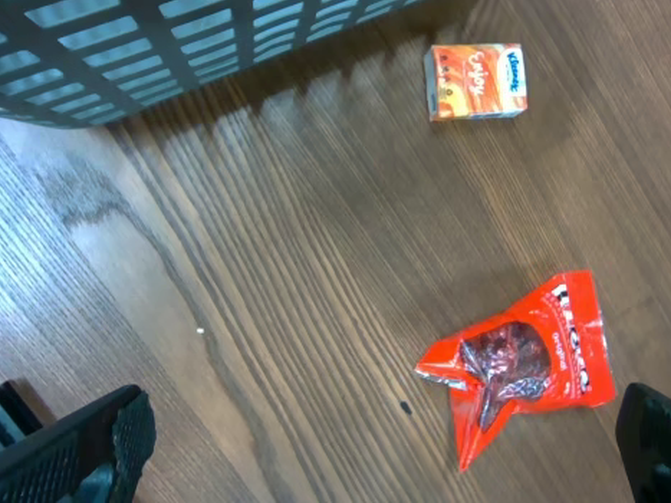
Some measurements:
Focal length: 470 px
At its longest, the small orange box measures roughly 0.077 metres.
Width-wise, the small orange box comes in at 0.053 metres.
